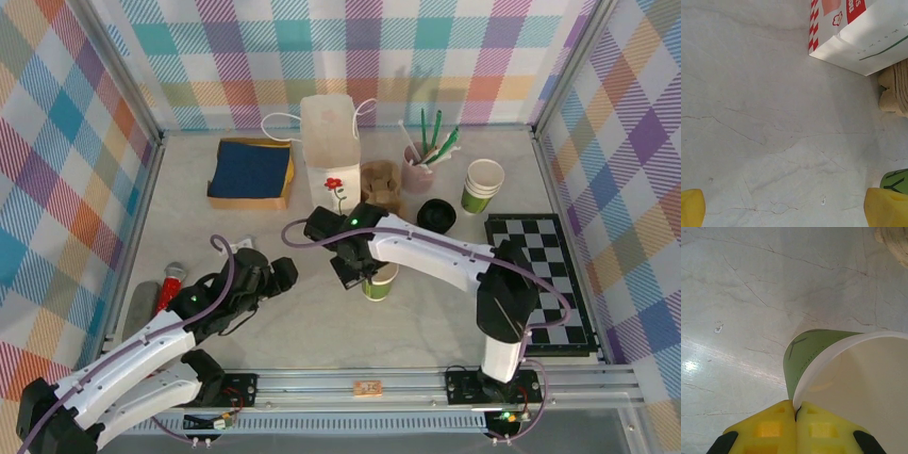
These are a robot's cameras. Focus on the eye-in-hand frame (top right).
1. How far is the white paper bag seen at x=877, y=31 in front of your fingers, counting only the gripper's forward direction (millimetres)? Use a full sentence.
Counting only the direction the gripper points, the white paper bag seen at x=877, y=31 is ahead of the jaw tips by 165 mm.
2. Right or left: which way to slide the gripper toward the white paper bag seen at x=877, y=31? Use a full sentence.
To center on the white paper bag seen at x=877, y=31, the arm must translate right.
